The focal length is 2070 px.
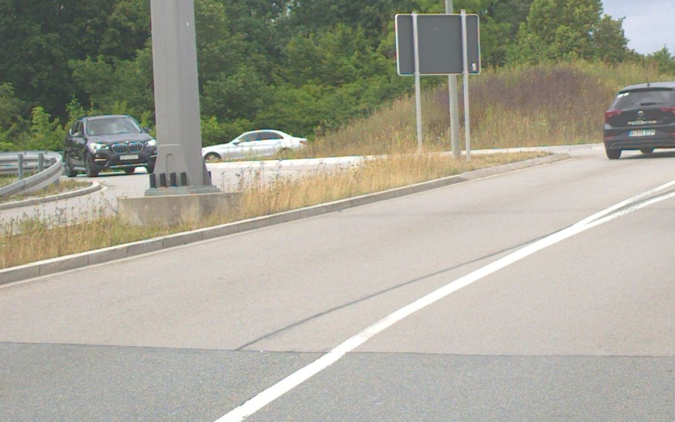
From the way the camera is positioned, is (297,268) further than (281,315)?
Yes

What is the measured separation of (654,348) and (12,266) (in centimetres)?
683

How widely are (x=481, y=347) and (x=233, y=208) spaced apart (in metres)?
11.6

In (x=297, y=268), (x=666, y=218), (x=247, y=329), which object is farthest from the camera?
(x=666, y=218)

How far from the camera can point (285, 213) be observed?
24.4m

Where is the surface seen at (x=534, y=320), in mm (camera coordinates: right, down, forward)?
(1369, 756, 14393)

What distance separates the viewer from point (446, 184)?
31.0m

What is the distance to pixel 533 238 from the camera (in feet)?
70.9

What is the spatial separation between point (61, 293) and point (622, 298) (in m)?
4.44

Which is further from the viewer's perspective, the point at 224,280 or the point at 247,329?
the point at 224,280

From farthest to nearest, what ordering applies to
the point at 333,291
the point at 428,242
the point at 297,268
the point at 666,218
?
the point at 666,218
the point at 428,242
the point at 297,268
the point at 333,291

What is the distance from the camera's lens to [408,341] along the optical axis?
43.9 ft

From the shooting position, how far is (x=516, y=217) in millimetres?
24760

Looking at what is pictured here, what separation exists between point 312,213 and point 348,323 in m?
10.6

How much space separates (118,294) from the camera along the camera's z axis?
54.2 feet

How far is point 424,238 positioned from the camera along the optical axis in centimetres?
2181

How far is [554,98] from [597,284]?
44764mm

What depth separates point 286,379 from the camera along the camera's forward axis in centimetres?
1180

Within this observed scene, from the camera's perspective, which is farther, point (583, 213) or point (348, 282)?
point (583, 213)

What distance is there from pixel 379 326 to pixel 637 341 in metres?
1.90

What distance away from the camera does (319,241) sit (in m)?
21.7

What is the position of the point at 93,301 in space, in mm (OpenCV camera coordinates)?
(-1862, 690, 15948)

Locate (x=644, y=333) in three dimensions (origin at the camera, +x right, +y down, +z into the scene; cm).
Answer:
(202, 80, 1356)
